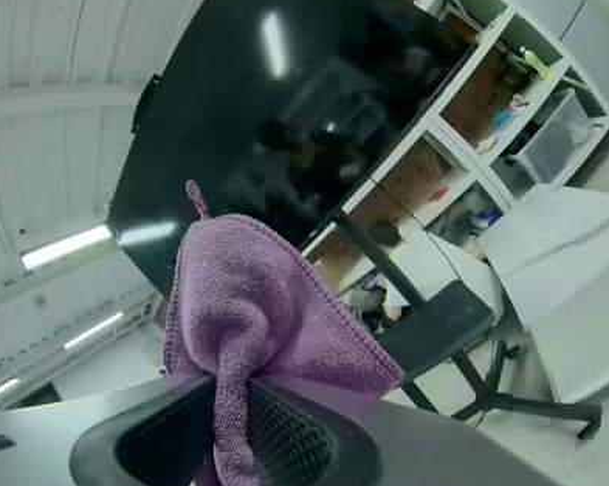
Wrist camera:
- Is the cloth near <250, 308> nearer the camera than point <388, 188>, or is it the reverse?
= cloth near <250, 308>
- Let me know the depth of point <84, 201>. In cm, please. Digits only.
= 161.0
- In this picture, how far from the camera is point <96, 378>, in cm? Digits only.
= 297.5
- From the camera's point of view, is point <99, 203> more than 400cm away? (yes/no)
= no
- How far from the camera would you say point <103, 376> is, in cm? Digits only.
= 307.7
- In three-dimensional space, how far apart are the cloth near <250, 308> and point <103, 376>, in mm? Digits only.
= 5509
